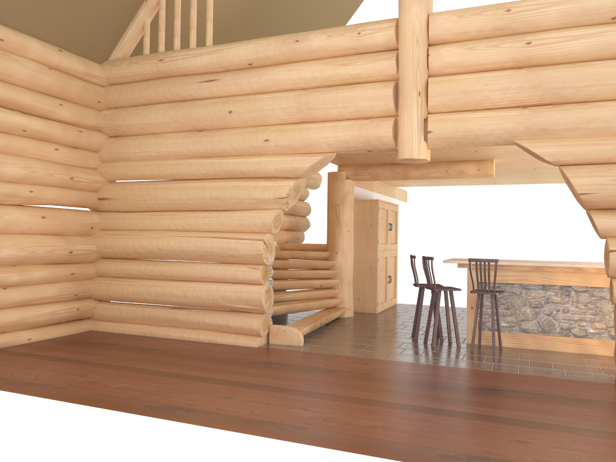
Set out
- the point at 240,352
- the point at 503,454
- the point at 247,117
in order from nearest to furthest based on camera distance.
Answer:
the point at 503,454
the point at 240,352
the point at 247,117

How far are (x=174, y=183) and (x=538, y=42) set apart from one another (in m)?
5.44

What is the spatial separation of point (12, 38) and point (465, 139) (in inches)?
244

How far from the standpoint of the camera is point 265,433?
4268mm

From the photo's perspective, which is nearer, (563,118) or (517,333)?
(563,118)

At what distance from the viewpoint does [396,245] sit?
41.9 feet

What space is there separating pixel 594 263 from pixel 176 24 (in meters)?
7.43

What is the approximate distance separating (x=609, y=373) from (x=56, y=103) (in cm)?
835

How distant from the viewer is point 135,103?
28.6 ft

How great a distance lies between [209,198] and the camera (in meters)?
8.05

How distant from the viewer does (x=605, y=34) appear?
6.06 metres

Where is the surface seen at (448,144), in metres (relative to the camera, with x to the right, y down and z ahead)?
(1.78, -1.10, 6.74)

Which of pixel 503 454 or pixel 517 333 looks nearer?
pixel 503 454

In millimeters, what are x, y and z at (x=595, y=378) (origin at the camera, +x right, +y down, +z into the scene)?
(3322, 1701, 6170)

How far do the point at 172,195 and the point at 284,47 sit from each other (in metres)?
2.79

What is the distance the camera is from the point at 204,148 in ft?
26.4

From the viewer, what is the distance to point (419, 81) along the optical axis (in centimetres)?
675

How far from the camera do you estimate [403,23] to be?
268 inches

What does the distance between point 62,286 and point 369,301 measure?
19.6ft

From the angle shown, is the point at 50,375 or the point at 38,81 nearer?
the point at 50,375

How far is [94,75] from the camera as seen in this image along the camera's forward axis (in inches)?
340

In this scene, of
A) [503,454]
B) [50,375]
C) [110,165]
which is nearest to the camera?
[503,454]

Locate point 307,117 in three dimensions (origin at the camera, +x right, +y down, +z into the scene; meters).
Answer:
(0.00, -1.59, 7.47)
